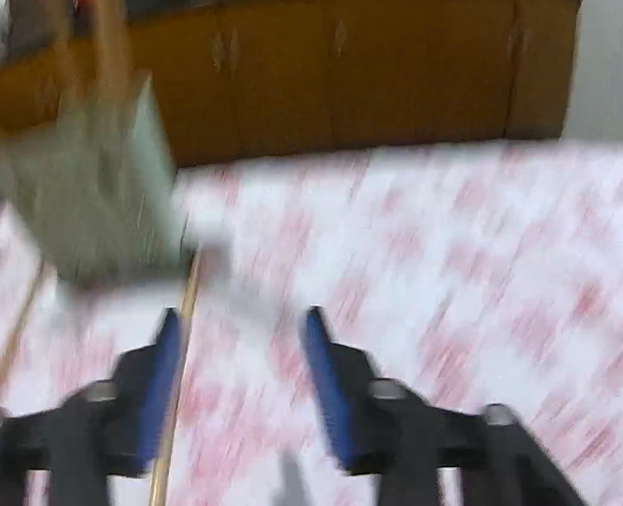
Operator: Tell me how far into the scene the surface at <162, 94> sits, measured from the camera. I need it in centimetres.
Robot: Maybe 127.7 centimetres.
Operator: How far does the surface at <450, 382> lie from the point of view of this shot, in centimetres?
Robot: It's roughly 22.5 centimetres from the lens.
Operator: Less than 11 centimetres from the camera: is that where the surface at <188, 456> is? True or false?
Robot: false
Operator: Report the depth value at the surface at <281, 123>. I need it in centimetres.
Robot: Approximately 143.0 centimetres.
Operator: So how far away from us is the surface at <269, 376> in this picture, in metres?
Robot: Close to 0.237 metres.
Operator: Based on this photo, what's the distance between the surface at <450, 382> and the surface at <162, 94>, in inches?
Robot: Just about 55.4 inches.
